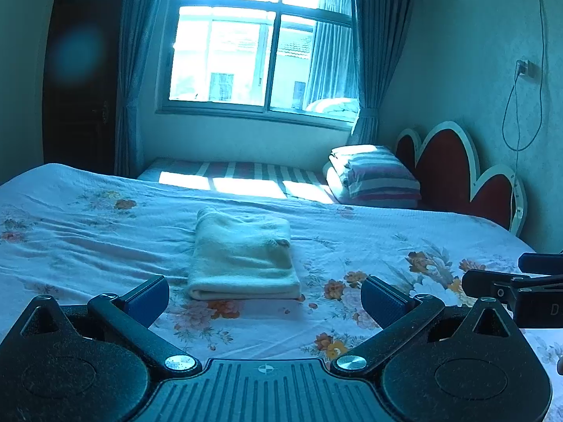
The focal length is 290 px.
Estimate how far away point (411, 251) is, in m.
0.656
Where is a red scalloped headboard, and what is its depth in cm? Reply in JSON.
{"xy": [457, 172], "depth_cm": 144.7}
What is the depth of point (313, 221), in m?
0.758
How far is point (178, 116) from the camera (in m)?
2.131
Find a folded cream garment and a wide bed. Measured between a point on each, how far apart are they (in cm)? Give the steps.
Folded cream garment: pixel (245, 255), depth ≈ 51.7 cm
Wide bed: pixel (71, 234), depth ≈ 52.8 cm
Gap across the image ≈ 38.3 cm
Depth gap = 52.8 - 51.7 = 1.1 cm
Distance = sqrt(gap across the image^2 + depth gap^2) = sqrt(38.3^2 + 1.1^2) = 38.3 cm
